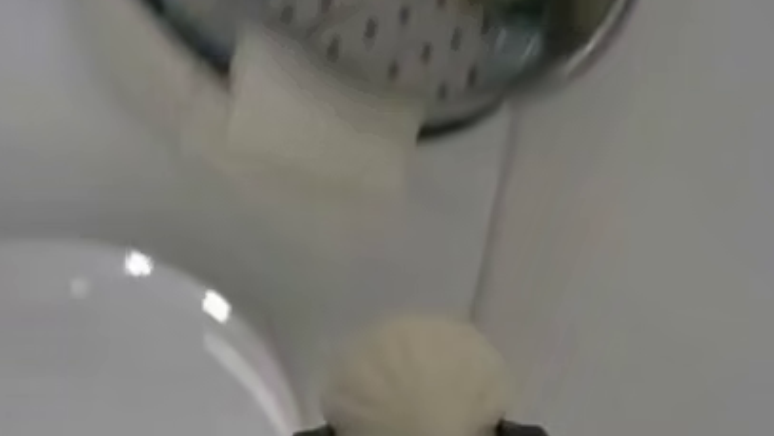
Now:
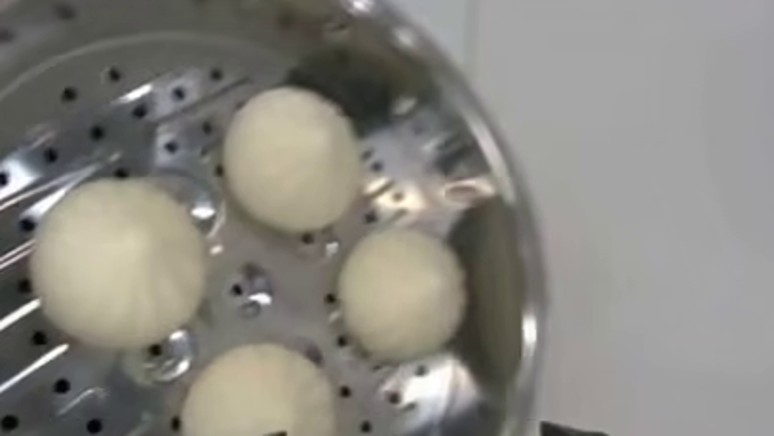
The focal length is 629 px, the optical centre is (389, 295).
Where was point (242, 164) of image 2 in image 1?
out of view
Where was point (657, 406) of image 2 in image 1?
[727, 106]
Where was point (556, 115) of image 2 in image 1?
out of view
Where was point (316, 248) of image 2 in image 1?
out of view
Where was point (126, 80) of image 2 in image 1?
out of view
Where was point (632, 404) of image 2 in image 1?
[702, 106]
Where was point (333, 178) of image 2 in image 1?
out of view
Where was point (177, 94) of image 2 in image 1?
out of view
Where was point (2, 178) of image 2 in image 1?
out of view
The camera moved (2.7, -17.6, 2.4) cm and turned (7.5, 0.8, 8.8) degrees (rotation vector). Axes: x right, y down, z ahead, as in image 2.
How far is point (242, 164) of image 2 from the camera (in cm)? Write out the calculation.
In image 1: out of view, so can't triangulate
Estimated depth: about 31.8 cm
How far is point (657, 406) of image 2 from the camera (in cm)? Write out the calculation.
In image 1: (727, 106)
Lens distortion: small
Without the rotation = (727, 106) rotated by (-7.5, -0.8, -8.8) degrees = (679, 147)
Parallax in y = 147 - 406 = -259 px
Pixels from centre = 147 - 295 = -148 px
Depth = (focal length * move down - pixels from centre * move ahead) / parallax = (629 * (-17.6) - (-148) * 2.4) / (-259) = (-11070.4 - (-355.2)) / (-259) = -10715.2 / (-259) = 41.4 cm
